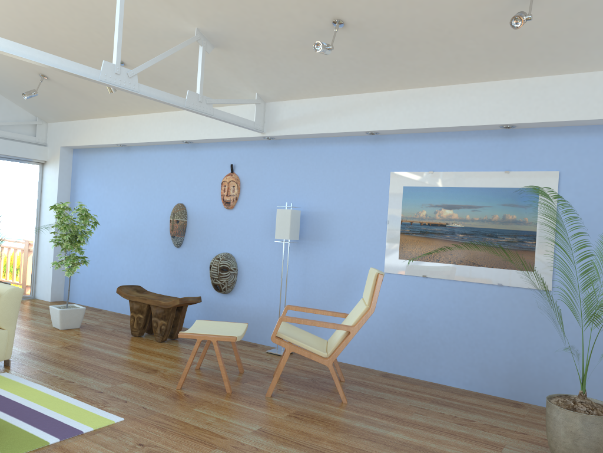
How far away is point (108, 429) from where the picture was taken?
3.13 metres

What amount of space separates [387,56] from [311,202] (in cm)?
167

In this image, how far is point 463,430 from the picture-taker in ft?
11.4

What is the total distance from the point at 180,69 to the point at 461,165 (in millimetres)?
2908

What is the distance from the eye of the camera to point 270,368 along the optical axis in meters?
4.67

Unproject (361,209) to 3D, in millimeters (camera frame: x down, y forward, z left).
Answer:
(-161, 5015, -580)

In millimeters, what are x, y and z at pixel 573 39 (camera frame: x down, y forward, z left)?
(-1281, 3578, -1866)

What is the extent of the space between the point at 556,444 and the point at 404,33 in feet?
9.67

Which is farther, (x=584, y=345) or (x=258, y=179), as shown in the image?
(x=258, y=179)

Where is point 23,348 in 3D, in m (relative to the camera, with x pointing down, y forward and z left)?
(1.13, 4.81, 2.56)

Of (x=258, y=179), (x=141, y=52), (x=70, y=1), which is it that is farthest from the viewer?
(x=258, y=179)

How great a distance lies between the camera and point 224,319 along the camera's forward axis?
5896 millimetres

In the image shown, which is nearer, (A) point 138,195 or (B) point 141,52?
(B) point 141,52

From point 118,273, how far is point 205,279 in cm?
156

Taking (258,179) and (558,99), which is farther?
(258,179)

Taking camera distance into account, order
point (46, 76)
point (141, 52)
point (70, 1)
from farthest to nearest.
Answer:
point (46, 76) > point (141, 52) > point (70, 1)

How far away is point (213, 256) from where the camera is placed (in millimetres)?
6022

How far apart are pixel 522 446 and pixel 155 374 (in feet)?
9.12

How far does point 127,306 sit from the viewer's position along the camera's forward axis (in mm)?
6800

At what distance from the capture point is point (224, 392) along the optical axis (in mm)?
3945

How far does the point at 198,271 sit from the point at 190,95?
7.64ft

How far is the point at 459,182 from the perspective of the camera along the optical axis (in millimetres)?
4506

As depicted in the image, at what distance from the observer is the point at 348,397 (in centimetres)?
401
